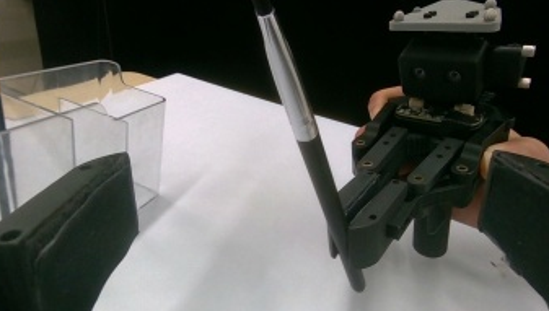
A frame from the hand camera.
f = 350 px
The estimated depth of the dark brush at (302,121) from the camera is 10.1 centimeters.
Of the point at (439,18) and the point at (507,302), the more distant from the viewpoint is the point at (507,302).
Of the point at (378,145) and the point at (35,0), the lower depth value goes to the point at (378,145).
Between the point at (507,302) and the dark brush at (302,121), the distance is 26.3 centimeters.
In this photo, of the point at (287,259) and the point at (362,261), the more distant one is the point at (287,259).
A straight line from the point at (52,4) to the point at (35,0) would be 5.4 centimeters long.
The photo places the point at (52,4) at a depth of 116.3 centimeters.
